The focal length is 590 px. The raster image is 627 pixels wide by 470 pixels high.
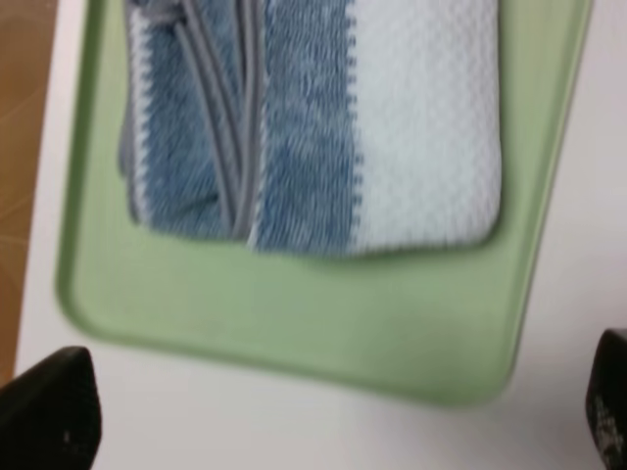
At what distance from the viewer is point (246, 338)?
347mm

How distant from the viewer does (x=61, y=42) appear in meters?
0.34

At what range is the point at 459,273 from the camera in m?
0.33

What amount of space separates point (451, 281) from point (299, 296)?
0.09m

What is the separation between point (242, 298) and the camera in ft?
1.13

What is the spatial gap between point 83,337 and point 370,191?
0.20 m

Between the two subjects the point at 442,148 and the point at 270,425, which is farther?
the point at 270,425

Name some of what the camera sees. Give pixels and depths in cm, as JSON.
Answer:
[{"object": "tray", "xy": [293, 322], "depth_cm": 34.4}]

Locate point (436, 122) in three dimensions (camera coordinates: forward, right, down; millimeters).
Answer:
(262, 55, -48)

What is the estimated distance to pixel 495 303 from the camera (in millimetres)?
332

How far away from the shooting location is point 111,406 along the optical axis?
0.36 metres

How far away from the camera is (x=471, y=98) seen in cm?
26.8

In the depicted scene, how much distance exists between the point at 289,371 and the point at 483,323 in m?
0.11

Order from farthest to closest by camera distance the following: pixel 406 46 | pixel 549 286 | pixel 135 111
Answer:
pixel 549 286 → pixel 135 111 → pixel 406 46

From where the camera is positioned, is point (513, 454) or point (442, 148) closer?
point (442, 148)

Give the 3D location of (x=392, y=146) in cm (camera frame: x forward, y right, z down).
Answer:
(25.9, 3.5, -3.8)

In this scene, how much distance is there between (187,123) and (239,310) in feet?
0.37

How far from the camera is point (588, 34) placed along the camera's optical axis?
31.7 cm
